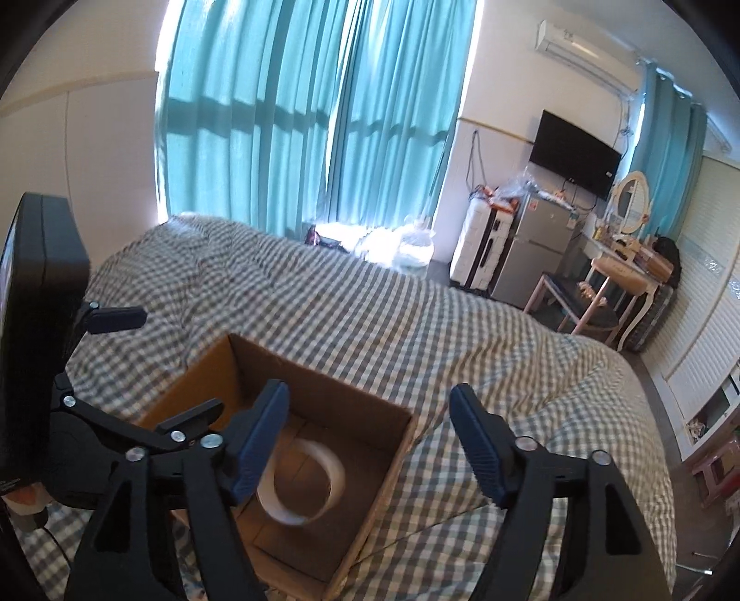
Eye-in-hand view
The nearer to the camera, of pixel (279,337) and pixel (439,259), is pixel (279,337).
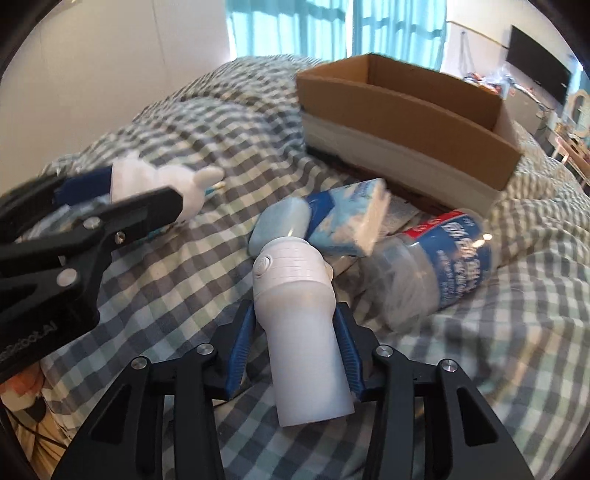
The nearer to the camera, of pixel (231,222) and pixel (204,83), is pixel (231,222).
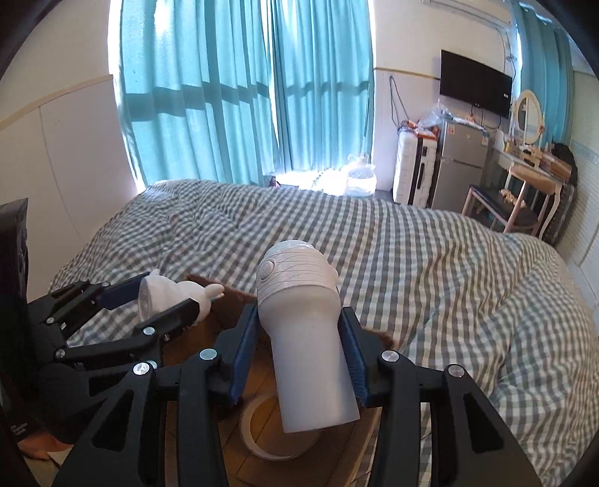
The nearer to the camera, of pixel (199,241) and pixel (231,89), is pixel (199,241).
